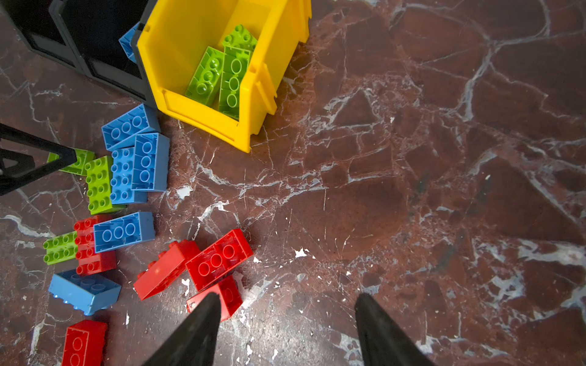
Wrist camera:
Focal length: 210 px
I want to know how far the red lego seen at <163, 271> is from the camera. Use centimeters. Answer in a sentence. Looking through the camera, the red lego seen at <163, 271> is about 21.5 cm away.
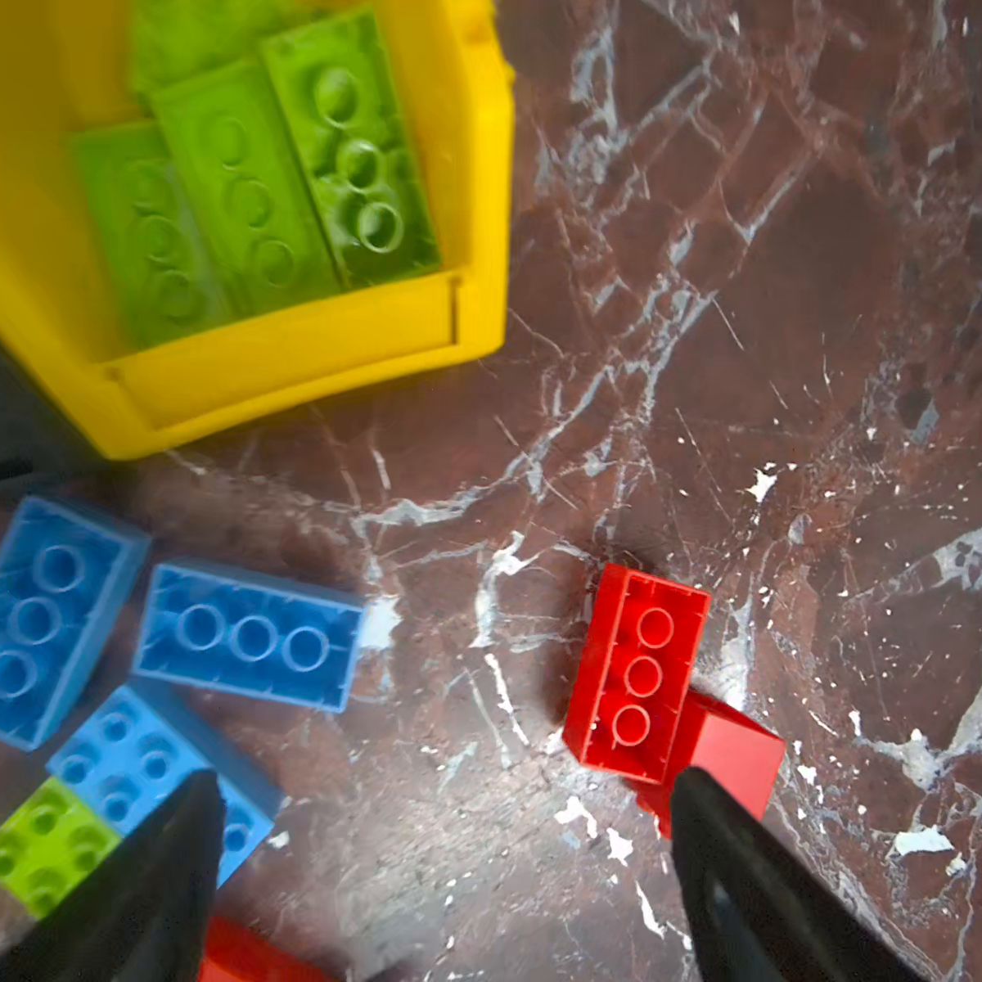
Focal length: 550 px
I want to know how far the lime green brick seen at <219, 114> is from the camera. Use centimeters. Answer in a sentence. Looking through the camera, the lime green brick seen at <219, 114> is about 15.5 cm away.
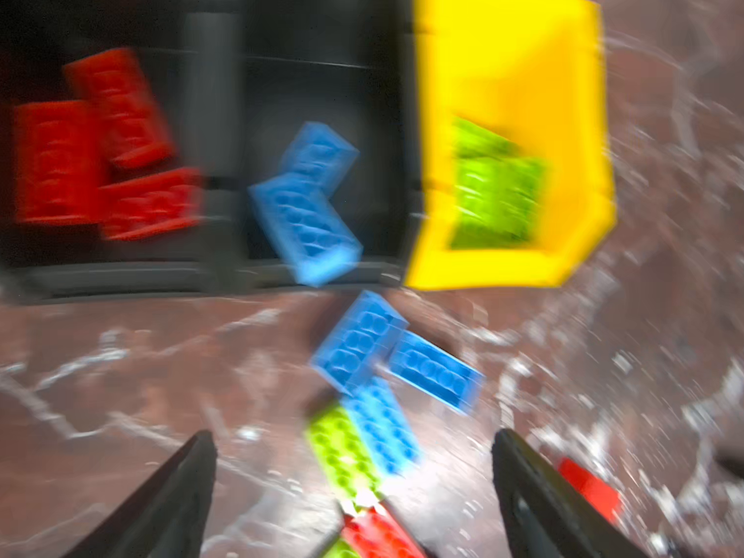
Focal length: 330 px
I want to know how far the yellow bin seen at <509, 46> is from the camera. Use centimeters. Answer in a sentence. Looking through the camera, the yellow bin seen at <509, 46> is about 24.7 cm away.
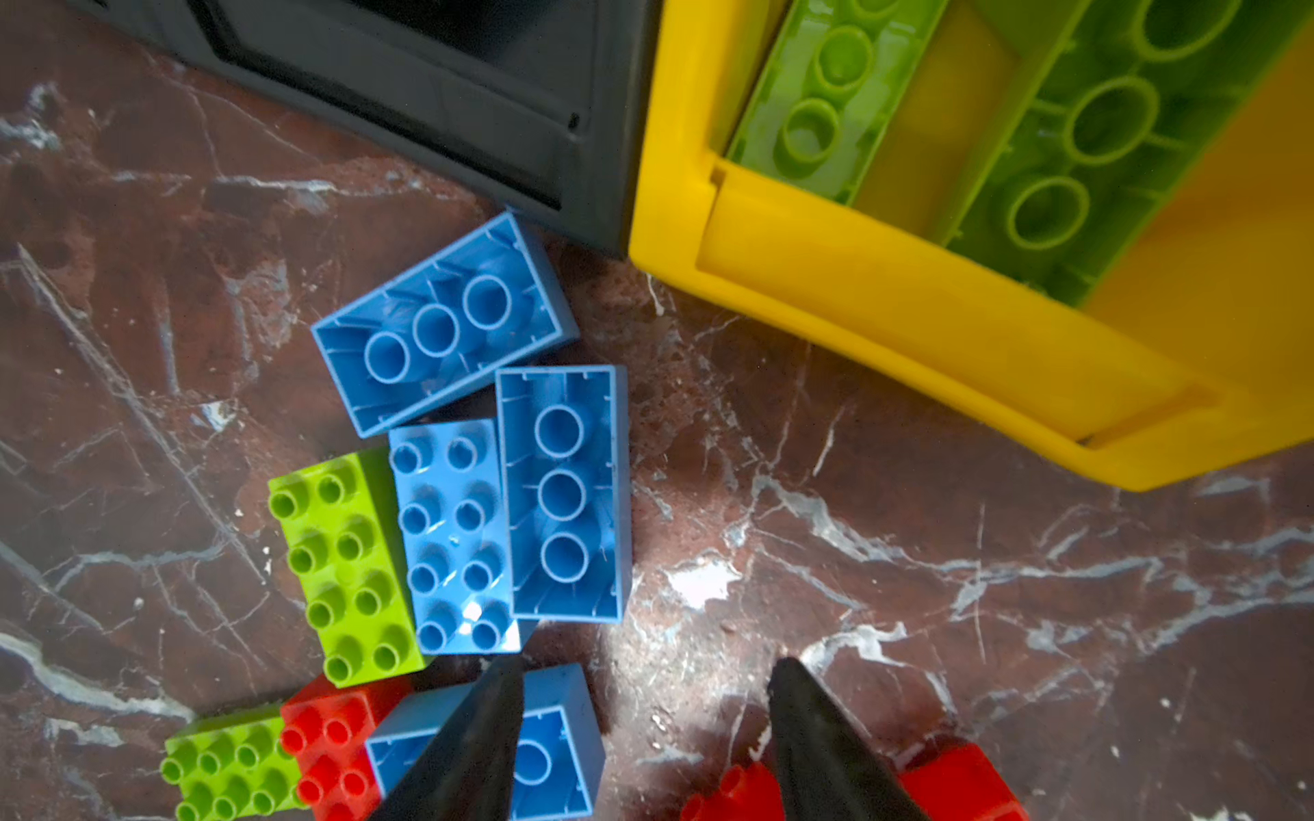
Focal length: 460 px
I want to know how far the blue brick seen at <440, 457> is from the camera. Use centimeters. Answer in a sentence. Looking through the camera, the blue brick seen at <440, 457> is about 13.0 cm away.
